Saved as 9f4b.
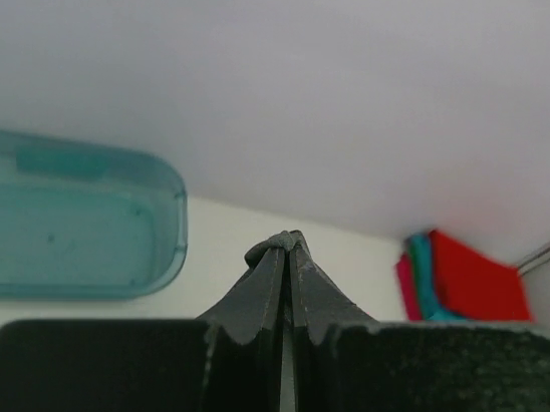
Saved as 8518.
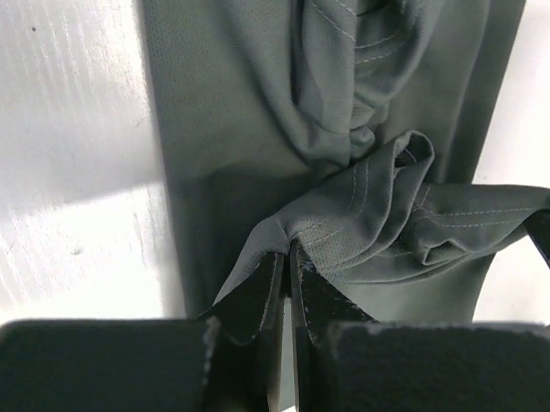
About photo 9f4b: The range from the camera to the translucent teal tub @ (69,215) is 63.1 cm.
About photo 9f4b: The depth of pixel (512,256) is 95.0 cm.
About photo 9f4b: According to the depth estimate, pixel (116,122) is 62.1 cm from the camera.
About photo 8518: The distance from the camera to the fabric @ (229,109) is 15.4 cm.
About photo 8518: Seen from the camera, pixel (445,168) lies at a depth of 22.2 cm.
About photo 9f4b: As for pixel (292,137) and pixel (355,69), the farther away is pixel (292,137).
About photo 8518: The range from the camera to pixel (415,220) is 19.4 cm.
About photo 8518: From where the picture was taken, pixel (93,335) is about 3.4 cm away.
